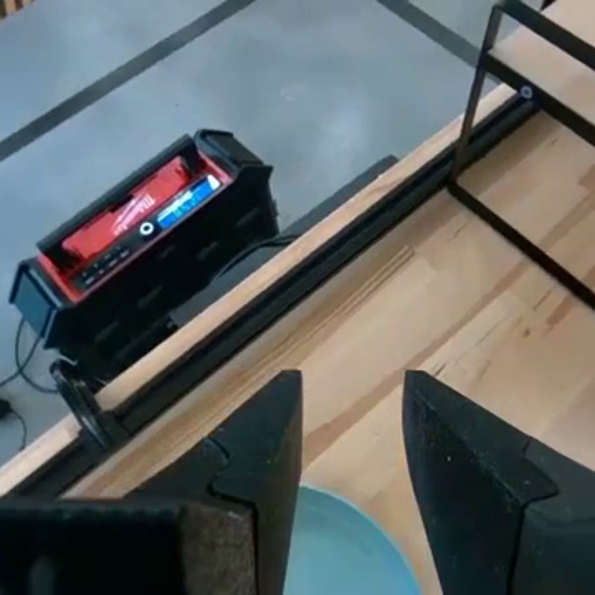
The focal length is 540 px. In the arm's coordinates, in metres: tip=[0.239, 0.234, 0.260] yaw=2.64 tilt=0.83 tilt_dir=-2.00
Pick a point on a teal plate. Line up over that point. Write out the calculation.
Teal plate: at (346, 559)
Spot straight below the gripper: (362, 517)
Offset right in the picture ≈ -0.011 m
Offset up in the picture ≈ -0.024 m
Picture right, in the arm's axes = (cos(yaw), sin(yaw)) = (cos(2.64), sin(2.64)) = (-0.877, 0.481)
Picture up, in the arm's axes = (-sin(yaw), cos(yaw)) = (-0.481, -0.877)
Move = offset right × picture right + offset up × picture up = -0.011 × (-0.877, 0.481) + (-0.024) × (-0.481, -0.877) = (0.021, 0.016) m
Target = tip + move = (0.239, 0.234) + (0.021, 0.016) = (0.260, 0.250) m
Length of the move = √(0.021² + 0.016²) = 0.026 m
Lined up before moving (within 0.02 m)? 0.026 ≥ 0.02, so no
